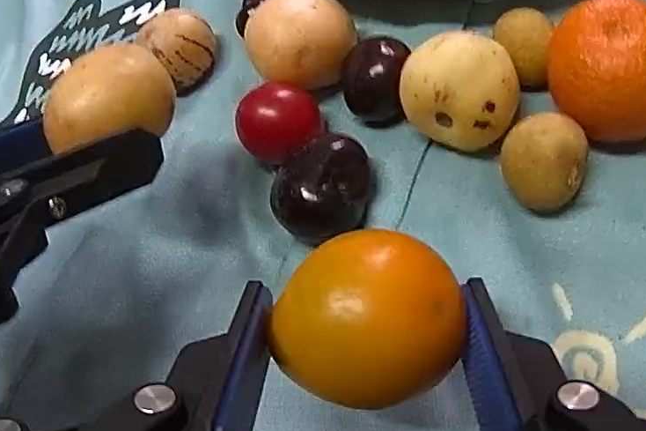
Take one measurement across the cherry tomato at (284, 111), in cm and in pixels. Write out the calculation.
Physical span ≈ 3.1 cm
Endpoints: (242, 145), (309, 93)
Span in the image = √((309 − 242)² + (145 − 93)²) = 85 px
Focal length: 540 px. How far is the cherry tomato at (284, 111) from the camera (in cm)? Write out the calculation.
Distance from the camera = focal length × physical span ÷ span in the image = 540 × 3.1 ÷ 85 = 19.7 cm
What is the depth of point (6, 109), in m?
0.31
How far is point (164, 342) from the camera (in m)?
0.17
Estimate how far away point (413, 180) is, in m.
0.18
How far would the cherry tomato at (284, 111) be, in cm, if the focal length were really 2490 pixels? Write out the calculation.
Distance from the camera = focal length × physical span ÷ span in the image = 2490 × 3.1 ÷ 85 = 90.8 cm
